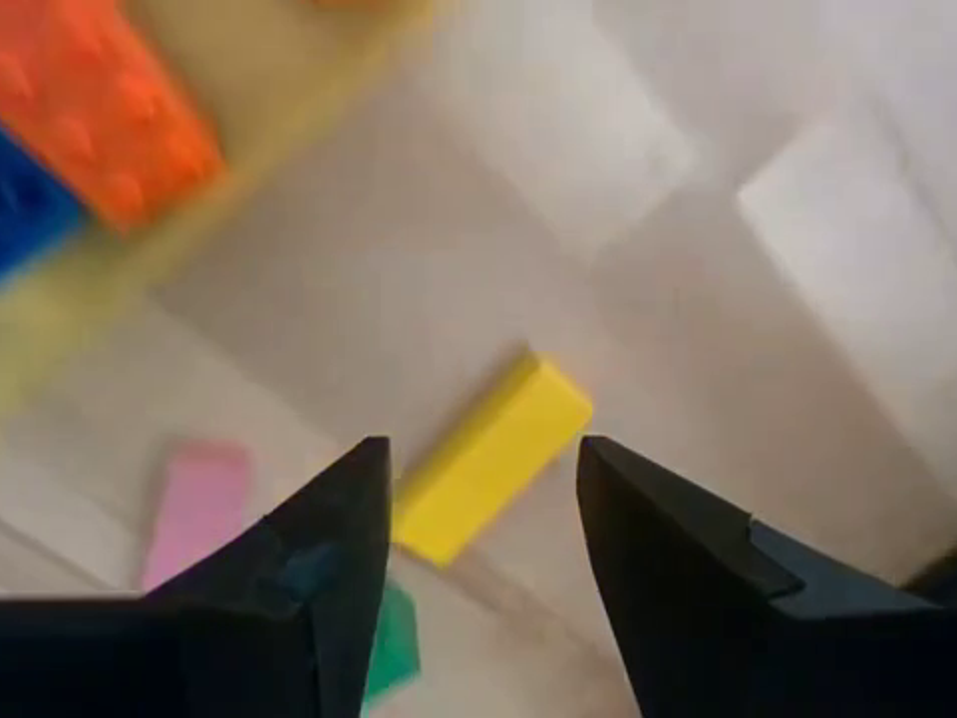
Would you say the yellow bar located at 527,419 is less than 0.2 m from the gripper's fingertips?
Yes

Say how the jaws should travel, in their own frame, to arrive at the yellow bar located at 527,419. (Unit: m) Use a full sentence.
The fingertips will meet the yellow bar located at 527,419 after a gripper-frame move of 0.017 m right, 0.032 m down and 0.086 m forward.

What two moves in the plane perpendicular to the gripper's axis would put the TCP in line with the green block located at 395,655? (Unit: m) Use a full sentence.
Aligning the claw with the green block located at 395,655 in the gripper frame takes 0.024 m left and 0.112 m down.

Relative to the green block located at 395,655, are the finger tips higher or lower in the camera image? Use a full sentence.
In the camera image, the finger tips appear higher than the green block located at 395,655.

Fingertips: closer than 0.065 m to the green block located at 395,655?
No

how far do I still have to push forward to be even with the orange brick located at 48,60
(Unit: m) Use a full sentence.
The orange brick located at 48,60 lies ahead of the gripper tips, along the gripper axis, by 0.055 m.

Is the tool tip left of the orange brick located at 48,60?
No

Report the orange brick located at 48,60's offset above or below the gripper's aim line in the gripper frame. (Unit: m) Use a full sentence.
Looking through the wrist camera, the vertical separation between the gripper's forward line and the orange brick located at 48,60 is 0.068 m up.

